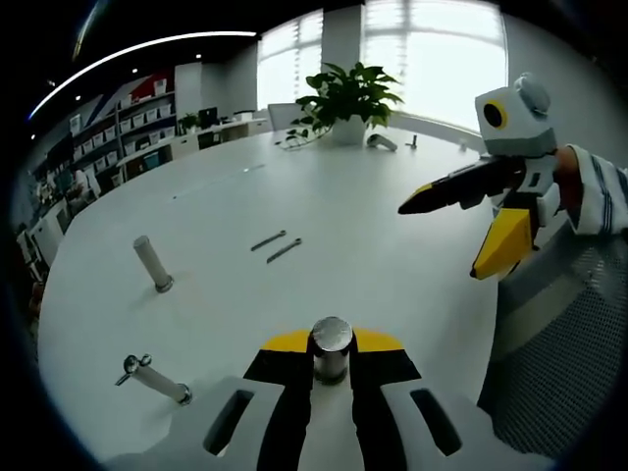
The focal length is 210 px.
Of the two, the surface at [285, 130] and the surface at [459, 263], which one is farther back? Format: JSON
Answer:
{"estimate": "surface at [285, 130]"}
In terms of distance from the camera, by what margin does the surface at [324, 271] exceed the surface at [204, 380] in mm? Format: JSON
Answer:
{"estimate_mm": 104}
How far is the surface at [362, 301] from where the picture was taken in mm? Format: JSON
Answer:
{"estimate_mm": 185}
